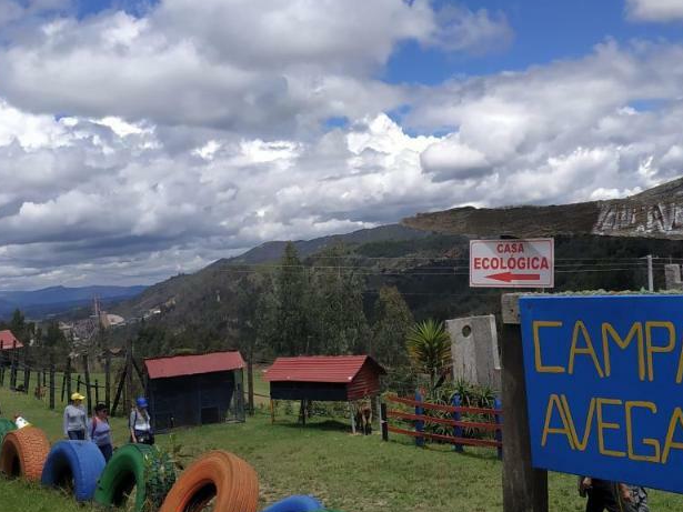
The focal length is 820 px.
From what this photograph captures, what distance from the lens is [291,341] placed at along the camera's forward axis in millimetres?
65814

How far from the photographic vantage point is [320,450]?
19.7m

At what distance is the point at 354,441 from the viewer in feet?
69.1

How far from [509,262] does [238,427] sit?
2279 centimetres

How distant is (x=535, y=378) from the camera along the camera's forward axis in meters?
3.79

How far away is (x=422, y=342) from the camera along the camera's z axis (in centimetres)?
2464

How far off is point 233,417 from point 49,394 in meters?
12.2

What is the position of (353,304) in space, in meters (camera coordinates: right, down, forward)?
(1.16, 4.40, 73.79)

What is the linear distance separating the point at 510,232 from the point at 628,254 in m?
65.1

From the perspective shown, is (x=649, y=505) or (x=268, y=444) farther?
(x=268, y=444)

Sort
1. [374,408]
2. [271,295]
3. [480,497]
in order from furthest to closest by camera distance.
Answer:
[271,295], [374,408], [480,497]

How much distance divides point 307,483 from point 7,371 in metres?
44.4

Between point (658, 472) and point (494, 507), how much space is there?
9622 mm

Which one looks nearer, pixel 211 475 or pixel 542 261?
pixel 542 261

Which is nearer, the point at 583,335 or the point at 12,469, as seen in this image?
the point at 583,335

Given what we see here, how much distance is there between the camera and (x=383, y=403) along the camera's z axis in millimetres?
21592

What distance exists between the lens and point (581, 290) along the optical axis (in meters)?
3.94

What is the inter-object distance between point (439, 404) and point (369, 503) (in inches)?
273

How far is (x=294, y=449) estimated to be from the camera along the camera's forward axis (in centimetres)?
2021

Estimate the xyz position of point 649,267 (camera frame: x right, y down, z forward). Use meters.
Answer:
(2.32, 0.09, 6.09)

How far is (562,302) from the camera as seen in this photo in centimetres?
367

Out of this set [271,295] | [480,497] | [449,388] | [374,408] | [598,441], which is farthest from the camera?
[271,295]

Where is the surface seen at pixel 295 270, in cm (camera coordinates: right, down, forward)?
(-370, 119, 6765)
